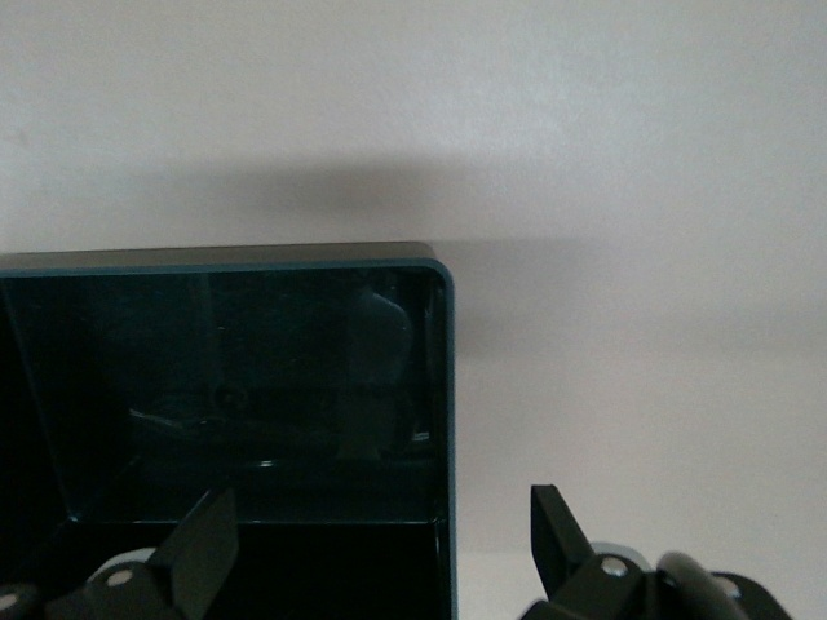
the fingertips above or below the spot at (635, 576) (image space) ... above
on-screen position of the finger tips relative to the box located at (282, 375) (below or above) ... below
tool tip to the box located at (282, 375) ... 21 cm
